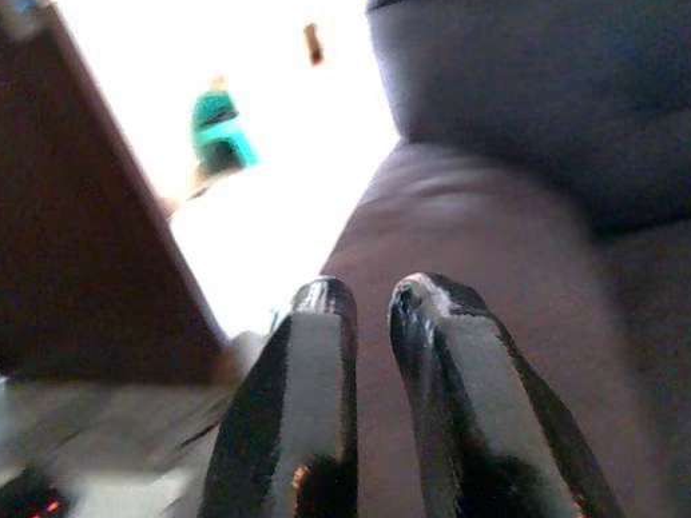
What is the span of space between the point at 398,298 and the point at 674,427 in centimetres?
41.4

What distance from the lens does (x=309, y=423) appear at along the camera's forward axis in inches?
2.37

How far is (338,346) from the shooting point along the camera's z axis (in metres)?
0.073

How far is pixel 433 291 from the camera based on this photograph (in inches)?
3.50

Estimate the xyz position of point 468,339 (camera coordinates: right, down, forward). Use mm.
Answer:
(16, 11, 72)

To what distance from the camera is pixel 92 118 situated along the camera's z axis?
0.936 m

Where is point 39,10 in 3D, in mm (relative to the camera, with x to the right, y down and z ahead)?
(-492, -401, 853)

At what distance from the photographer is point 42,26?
866 millimetres

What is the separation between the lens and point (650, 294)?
1.812 feet

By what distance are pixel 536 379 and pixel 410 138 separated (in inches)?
26.89

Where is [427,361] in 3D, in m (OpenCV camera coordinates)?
(0.012, 0.015, 0.076)

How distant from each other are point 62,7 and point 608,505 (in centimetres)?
102.8

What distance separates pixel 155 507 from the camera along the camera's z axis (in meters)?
0.625

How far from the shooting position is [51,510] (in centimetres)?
63.1

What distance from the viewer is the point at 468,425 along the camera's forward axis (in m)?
0.061
